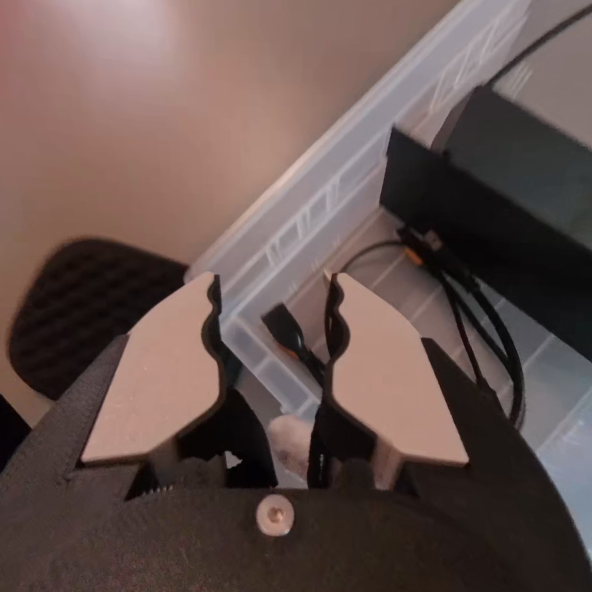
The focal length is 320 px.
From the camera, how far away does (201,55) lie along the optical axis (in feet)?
0.98

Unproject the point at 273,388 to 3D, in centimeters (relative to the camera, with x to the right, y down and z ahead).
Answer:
(-1.4, 5.2, 17.7)

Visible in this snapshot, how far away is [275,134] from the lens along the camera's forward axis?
0.893 ft

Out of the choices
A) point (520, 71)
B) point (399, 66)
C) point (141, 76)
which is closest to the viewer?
point (399, 66)

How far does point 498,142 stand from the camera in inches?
6.86

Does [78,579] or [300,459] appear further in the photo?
[300,459]

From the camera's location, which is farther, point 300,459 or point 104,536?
point 300,459

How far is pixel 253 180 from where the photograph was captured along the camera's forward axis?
0.26m

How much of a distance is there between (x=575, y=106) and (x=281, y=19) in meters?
0.26

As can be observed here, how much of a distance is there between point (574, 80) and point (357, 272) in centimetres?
22.6

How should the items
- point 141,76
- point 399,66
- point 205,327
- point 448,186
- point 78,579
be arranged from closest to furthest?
1. point 78,579
2. point 205,327
3. point 399,66
4. point 448,186
5. point 141,76

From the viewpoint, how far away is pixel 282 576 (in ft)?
0.14

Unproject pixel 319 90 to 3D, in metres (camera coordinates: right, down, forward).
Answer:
(0.018, -0.178, 0.279)

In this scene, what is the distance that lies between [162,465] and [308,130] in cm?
27.4

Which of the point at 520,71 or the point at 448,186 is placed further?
the point at 520,71

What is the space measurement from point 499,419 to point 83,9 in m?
0.51

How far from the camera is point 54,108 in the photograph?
30.0 centimetres

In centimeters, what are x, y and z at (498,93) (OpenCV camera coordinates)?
(10.6, -10.7, 17.6)

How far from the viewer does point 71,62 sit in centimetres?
31.2

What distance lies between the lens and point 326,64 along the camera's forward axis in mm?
284

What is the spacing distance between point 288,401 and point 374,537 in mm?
129

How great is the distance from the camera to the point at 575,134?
0.25 metres
